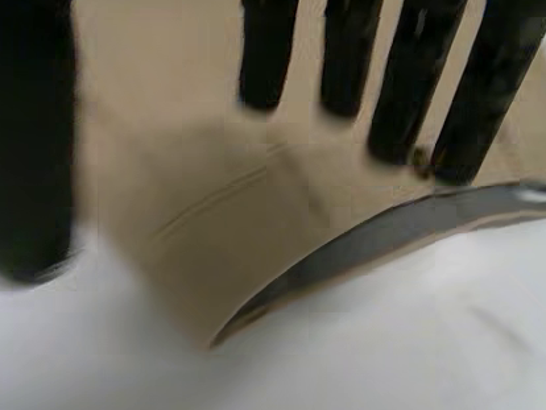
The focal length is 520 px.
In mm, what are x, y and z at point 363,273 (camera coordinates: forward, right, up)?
(246, 43, -33)

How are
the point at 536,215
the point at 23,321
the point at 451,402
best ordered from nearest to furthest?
1. the point at 23,321
2. the point at 451,402
3. the point at 536,215

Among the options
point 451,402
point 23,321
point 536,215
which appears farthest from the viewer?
point 536,215

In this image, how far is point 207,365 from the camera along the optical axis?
0.19m

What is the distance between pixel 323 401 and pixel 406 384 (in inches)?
1.74

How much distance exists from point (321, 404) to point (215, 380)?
0.04 metres

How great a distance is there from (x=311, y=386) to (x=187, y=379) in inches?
2.01

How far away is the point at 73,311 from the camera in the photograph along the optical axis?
18.0 centimetres

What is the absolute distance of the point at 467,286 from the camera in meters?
0.27

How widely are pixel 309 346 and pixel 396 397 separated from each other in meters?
0.04

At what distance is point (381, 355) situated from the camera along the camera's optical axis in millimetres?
226

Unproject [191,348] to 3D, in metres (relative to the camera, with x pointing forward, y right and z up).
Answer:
(0.192, -0.030, -0.054)

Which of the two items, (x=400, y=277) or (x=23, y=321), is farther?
(x=400, y=277)

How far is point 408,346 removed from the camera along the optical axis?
0.23 m

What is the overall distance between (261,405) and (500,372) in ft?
0.43

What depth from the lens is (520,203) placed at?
1.055 ft

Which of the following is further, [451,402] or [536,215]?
[536,215]

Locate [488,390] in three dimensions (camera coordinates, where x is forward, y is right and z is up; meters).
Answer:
(0.242, 0.103, -0.088)

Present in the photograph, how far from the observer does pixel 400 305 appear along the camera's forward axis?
246 millimetres

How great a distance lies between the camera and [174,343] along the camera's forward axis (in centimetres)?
18.9

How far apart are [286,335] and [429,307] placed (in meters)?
0.08

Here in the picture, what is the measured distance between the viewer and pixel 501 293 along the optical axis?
0.28 metres
